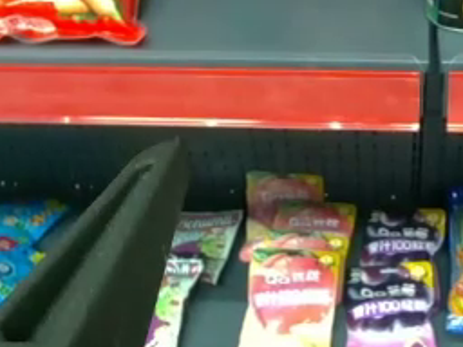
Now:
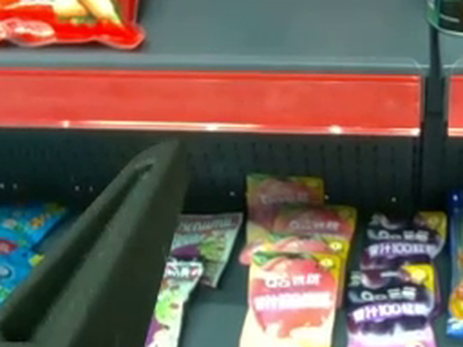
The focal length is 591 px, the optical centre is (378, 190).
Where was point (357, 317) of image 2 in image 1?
[356, 313]
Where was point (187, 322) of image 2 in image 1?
[187, 319]
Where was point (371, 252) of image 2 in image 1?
[371, 249]
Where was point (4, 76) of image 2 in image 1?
[6, 73]
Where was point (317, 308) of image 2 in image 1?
[317, 304]
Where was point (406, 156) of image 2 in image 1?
[405, 153]
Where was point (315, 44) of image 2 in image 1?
[315, 40]
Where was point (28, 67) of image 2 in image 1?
[29, 64]
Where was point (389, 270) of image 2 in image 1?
[389, 266]
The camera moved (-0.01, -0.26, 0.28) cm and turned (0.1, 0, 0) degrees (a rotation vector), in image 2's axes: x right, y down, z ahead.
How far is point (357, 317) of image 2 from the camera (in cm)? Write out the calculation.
Same point in image 1: (356, 313)
Lens distortion: small
Corrected for the turn = (356, 313) rotated by (-0.1, 0, 0) degrees = (356, 314)
Parallax in y = 314 - 317 = -3 px, too small to triangulate
Depth ≈ 71.7 cm
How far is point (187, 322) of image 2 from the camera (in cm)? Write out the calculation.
Same point in image 1: (187, 319)
Lens distortion: small
Corrected for the turn = (187, 319) rotated by (-0.1, 0, 0) degrees = (187, 320)
Parallax in y = 320 - 322 = -2 px, too small to triangulate
Depth ≈ 72.4 cm
